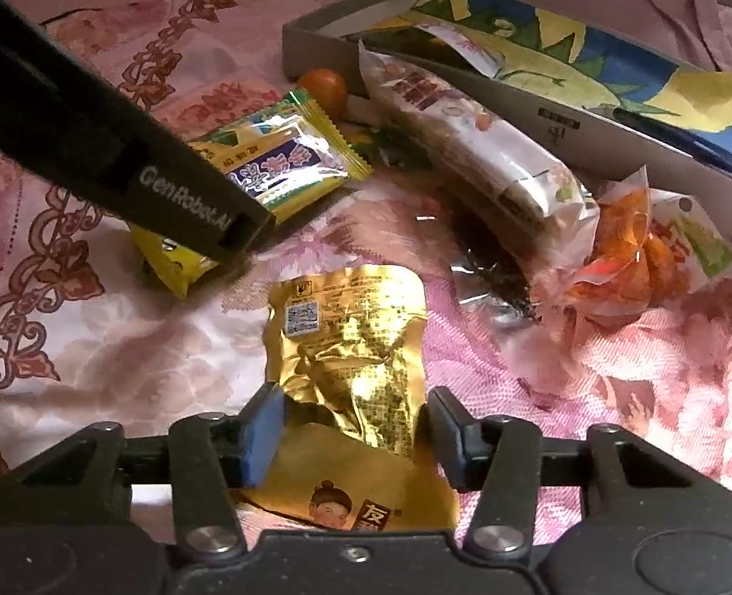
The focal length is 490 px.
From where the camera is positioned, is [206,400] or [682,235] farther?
[682,235]

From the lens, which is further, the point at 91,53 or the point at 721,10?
the point at 721,10

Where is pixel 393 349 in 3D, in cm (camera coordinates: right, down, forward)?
(0.8, 1.5, 13.9)

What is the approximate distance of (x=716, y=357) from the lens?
0.643 feet

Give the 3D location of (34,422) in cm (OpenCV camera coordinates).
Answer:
(-9.8, 3.8, 11.7)

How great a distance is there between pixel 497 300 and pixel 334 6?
266mm

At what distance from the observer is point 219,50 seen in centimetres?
28.0

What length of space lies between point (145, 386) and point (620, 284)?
0.195m

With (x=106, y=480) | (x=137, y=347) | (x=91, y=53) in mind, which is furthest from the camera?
(x=91, y=53)

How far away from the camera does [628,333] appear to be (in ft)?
0.648

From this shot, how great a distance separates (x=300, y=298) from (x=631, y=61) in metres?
0.418

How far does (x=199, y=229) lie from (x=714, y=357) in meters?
0.234

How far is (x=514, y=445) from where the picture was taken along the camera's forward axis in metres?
0.086

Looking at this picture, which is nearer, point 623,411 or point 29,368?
point 29,368

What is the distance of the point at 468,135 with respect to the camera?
0.669 ft

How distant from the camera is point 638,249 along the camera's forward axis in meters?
0.177

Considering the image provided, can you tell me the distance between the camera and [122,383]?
152 mm

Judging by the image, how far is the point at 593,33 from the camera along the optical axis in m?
0.384

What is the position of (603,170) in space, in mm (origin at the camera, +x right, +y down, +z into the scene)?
(130, -68, 238)

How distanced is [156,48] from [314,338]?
0.987ft

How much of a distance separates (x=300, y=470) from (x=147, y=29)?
1.254 feet

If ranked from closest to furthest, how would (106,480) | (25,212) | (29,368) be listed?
1. (106,480)
2. (29,368)
3. (25,212)

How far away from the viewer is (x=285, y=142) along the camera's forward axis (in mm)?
203
